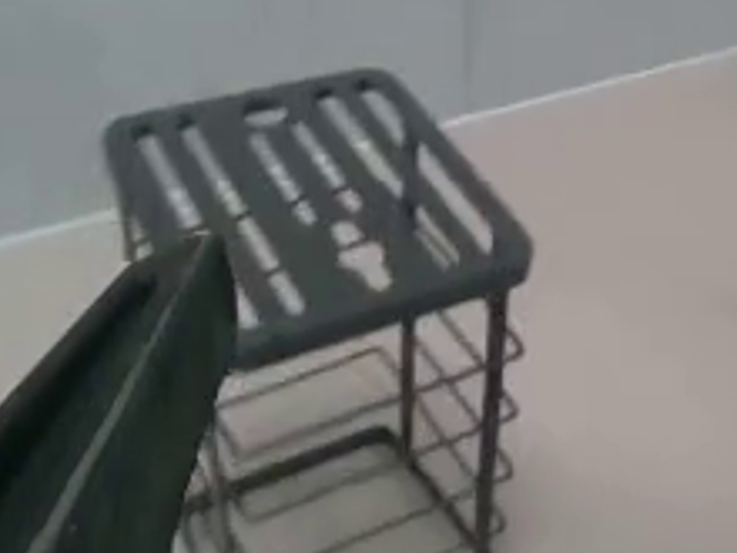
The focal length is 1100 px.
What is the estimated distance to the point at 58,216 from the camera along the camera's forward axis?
0.735 meters

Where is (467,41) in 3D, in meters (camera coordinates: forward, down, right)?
(0.817, -0.175, 0.076)

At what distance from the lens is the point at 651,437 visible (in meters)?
0.536

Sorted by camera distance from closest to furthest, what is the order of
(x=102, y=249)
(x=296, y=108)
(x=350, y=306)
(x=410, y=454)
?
(x=350, y=306)
(x=296, y=108)
(x=410, y=454)
(x=102, y=249)

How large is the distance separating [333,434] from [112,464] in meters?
0.462

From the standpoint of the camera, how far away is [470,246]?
33.9 cm

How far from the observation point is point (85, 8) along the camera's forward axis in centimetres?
68.0

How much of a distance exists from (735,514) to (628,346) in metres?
0.135

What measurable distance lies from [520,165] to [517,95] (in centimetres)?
10.5

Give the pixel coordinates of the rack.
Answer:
(333, 336)

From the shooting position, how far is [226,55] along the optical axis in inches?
28.94

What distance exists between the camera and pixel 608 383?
0.574m

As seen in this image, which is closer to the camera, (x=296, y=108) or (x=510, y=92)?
(x=296, y=108)

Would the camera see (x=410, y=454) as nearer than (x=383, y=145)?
No

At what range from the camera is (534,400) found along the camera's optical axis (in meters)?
0.564

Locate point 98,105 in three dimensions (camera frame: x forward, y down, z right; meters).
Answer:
(0.713, -0.105, -0.163)

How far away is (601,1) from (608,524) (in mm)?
506

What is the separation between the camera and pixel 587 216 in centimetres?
72.1
